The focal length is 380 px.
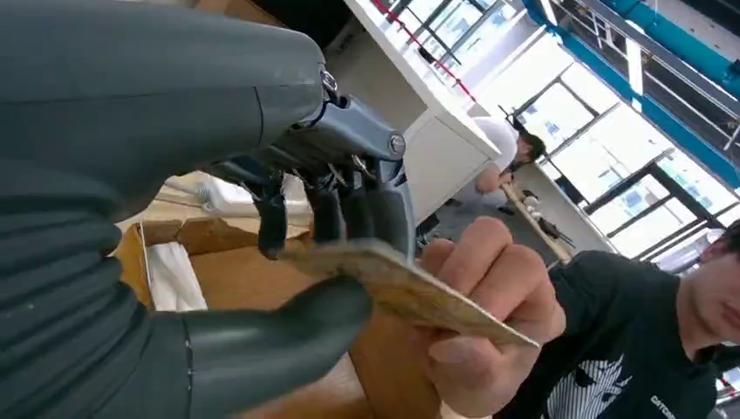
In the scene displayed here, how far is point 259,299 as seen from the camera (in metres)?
0.308

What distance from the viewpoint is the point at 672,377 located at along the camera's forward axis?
58.2 cm

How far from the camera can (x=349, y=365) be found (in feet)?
1.051

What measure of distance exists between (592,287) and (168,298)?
62.9 centimetres

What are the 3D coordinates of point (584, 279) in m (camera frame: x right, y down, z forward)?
(0.355, 0.116, 0.632)

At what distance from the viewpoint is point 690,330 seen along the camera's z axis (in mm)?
586

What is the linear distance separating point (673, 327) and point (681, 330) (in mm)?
12

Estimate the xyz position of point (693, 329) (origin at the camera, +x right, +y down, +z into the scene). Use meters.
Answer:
(0.501, 0.187, 0.583)

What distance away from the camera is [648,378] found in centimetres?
58.1

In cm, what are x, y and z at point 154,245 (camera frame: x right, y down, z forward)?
(-15.6, 2.4, 26.0)

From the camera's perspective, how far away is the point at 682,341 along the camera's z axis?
0.595 m

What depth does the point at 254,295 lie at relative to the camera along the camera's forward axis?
307mm

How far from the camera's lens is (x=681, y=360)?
59.0cm

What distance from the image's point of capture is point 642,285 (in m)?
0.623
